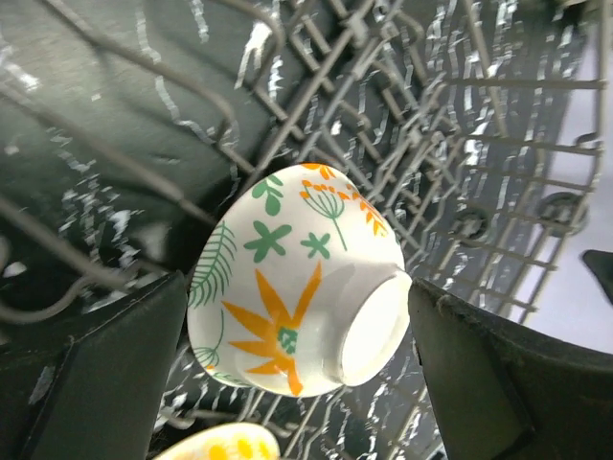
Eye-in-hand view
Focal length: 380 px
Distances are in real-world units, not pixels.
<question>Judging from the image, how far is the point at [476, 297] from the point at [342, 108]? Reply in plain English.</question>
<answer>About 34.5 centimetres apart.</answer>
<question>How distant is the point at [69, 42] from the point at [324, 418]? Reply in plain English.</question>
<answer>About 28.8 centimetres.</answer>
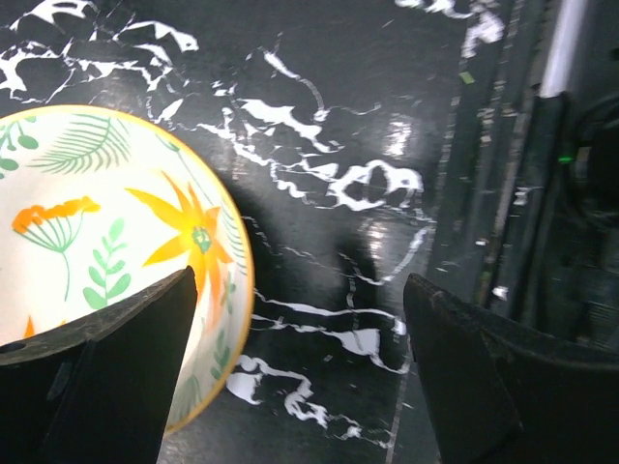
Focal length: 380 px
<question>Judging from the image, how far is the point at [231, 65] from the point at [544, 417]? Reply in plain English.</question>
<answer>About 17.8 centimetres apart.</answer>
<question>How distant is the point at [87, 413] from the point at [420, 365]? Reply in plain English.</question>
<answer>About 9.8 centimetres.</answer>
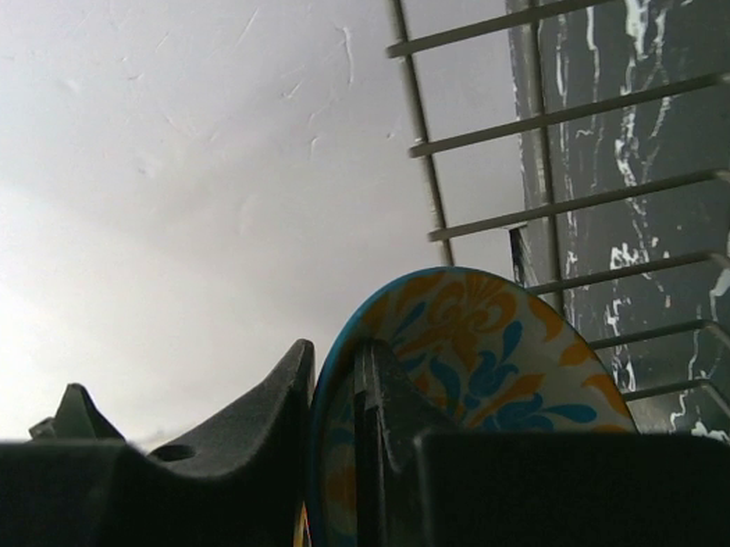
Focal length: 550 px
<question>Judging from the image, how far is the point at [556, 63] from the point at [82, 226]? Reply in plain English.</question>
<answer>About 55.8 centimetres apart.</answer>
<question>How distant is the point at [341, 444] from the point at [638, 313]? Reply in plain English.</question>
<answer>About 22.2 centimetres.</answer>
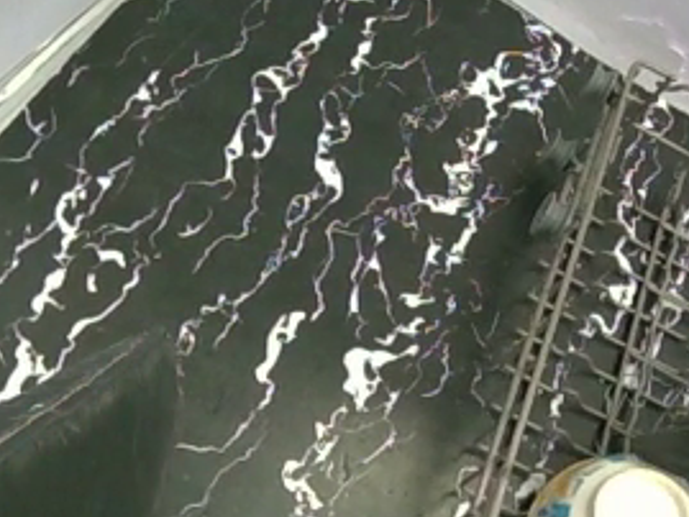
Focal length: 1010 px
<question>Judging from the image, how far is the point at [178, 305] from the point at [557, 377]? Reply in plain English.</question>
<answer>About 24.4 centimetres apart.</answer>
<question>How distant is the point at [29, 75] from the point at [14, 285]? Reply in plain English.</question>
<answer>About 14.3 centimetres.</answer>
